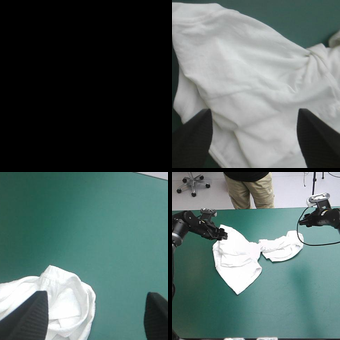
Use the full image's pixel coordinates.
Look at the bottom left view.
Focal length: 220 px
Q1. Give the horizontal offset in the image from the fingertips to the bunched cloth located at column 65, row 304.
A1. Roughly 4.0cm to the left.

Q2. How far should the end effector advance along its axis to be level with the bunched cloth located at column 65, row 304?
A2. 15.1cm in the pointing direction.

